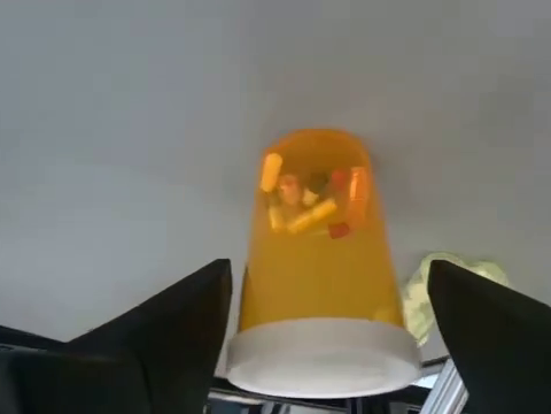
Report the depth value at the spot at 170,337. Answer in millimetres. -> 68
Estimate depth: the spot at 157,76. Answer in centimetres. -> 10.3
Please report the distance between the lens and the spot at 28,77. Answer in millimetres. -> 105
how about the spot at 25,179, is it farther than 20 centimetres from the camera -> nope
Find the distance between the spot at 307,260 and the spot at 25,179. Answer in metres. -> 0.111
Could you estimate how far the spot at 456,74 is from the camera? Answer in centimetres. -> 9.8
